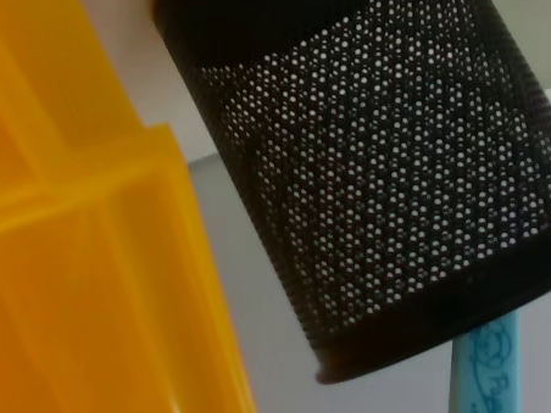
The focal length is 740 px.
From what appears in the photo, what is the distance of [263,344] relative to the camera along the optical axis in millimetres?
336

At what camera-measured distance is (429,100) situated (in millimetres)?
155

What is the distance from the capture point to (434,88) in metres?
0.156

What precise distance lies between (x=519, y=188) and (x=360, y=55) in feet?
0.144

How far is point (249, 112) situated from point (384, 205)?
0.040 metres

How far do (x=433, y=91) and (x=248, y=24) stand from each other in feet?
0.148

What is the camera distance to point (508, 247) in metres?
0.149

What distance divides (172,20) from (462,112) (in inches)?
3.04

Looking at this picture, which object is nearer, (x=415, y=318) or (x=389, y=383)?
(x=415, y=318)

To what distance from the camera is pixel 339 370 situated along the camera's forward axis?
161mm

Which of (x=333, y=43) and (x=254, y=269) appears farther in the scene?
(x=254, y=269)

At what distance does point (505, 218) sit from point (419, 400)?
0.710 ft

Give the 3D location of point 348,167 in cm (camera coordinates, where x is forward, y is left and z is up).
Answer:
(15.6, -1.5, 0.8)

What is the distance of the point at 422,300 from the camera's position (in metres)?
0.149

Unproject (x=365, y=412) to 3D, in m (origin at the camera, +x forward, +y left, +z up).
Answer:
(0.339, -0.041, -0.093)

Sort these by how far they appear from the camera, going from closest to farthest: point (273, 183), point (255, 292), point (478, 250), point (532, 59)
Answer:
point (478, 250), point (273, 183), point (532, 59), point (255, 292)

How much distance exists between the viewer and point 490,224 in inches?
5.90

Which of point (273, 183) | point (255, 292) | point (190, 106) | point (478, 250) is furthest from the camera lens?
point (255, 292)

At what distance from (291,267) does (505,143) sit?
0.055m

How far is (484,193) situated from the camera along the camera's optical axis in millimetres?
151

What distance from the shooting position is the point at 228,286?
13.36 inches

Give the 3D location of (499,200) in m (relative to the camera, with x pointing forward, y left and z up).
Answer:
(0.151, -0.046, 0.001)

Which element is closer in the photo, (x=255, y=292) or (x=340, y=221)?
(x=340, y=221)
